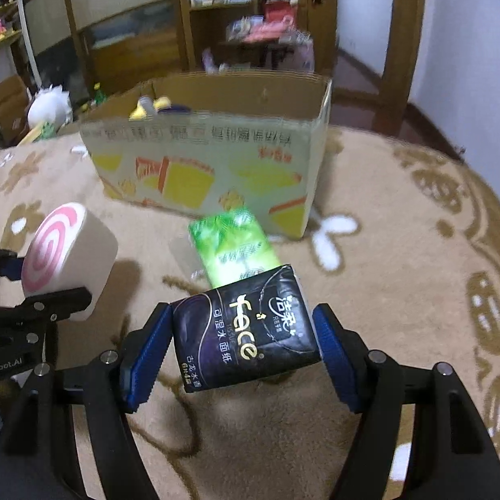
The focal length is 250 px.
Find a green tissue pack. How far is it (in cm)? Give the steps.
Pixel: (234, 248)
Opposite edges: (200, 257), (264, 233)
Apparent span = sqrt((264 - 200)**2 + (257 - 233)**2) = 68 px
Physical span ~ 5.1 cm
Depth = focal length * physical span / apparent span = 250 * 5.1 / 68 = 18.8 cm
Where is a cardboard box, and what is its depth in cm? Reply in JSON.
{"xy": [249, 143], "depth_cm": 16.0}
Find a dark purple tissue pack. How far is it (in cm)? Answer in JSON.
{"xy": [249, 329], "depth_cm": 10.0}
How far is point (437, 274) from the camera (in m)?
0.179
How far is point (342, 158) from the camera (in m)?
0.295
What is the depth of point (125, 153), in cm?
20.8
